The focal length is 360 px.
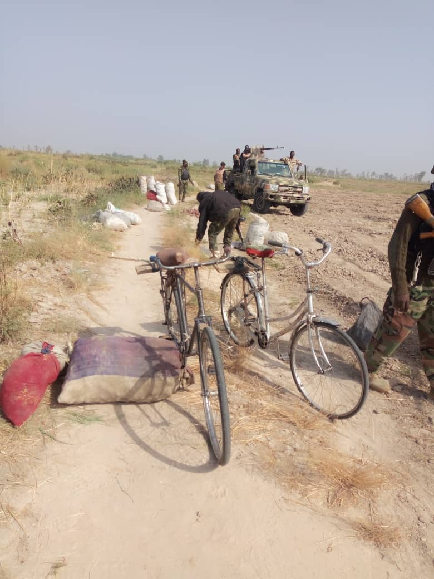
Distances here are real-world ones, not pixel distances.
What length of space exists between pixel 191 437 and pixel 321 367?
1.14m

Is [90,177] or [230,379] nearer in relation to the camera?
[230,379]

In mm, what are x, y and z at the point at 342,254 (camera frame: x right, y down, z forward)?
(2686, -756, 7734)

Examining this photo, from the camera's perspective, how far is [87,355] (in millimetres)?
2639

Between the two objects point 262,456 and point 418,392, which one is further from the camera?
point 418,392

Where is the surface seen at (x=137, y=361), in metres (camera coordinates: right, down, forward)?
(-0.59, 0.52, 2.65)

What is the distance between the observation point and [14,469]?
212 centimetres

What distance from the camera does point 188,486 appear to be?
6.98 feet

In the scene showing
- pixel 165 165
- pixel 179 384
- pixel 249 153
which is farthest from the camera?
pixel 165 165

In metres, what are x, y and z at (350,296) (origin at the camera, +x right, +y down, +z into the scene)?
(1.96, 0.10, 5.30)

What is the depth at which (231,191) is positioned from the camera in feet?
50.0

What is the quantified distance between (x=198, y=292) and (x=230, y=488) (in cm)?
121

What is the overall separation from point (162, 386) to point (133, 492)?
755 millimetres

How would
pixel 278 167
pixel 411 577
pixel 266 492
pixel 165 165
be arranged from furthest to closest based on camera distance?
pixel 165 165
pixel 278 167
pixel 266 492
pixel 411 577

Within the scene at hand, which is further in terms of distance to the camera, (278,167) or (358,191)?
(358,191)

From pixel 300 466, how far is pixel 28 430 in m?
1.79

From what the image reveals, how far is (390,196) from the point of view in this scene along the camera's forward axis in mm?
24406

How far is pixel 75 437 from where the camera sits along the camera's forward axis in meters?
2.40

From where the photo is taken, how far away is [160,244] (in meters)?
8.15

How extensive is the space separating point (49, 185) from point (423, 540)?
1476cm

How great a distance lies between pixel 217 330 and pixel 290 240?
5.28m

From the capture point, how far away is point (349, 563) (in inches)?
69.1

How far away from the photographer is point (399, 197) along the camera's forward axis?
77.6 feet
